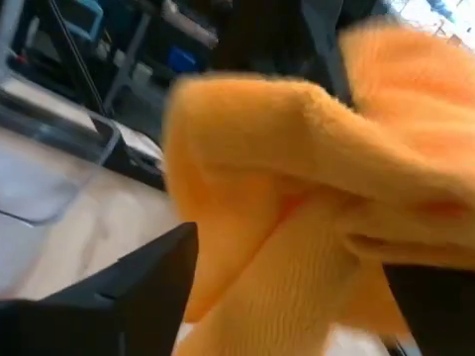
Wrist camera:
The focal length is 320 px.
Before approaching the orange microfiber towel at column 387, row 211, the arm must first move 2.0 cm to the right and 2.2 cm up.
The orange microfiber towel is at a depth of 7.6 cm.
